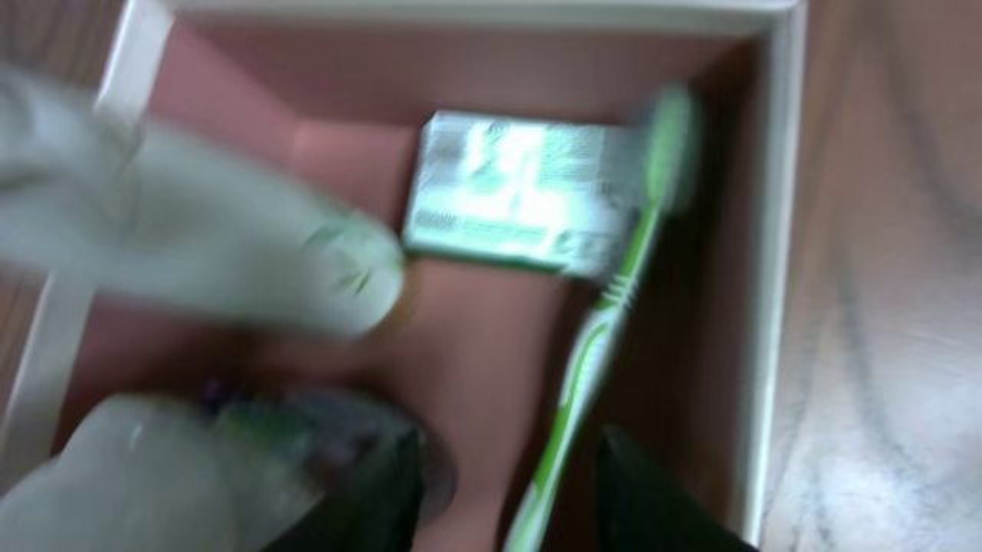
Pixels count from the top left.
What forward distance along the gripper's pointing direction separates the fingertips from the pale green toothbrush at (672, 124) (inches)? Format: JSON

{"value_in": 3.8}

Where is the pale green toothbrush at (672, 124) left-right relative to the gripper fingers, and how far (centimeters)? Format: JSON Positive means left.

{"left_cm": -5.9}

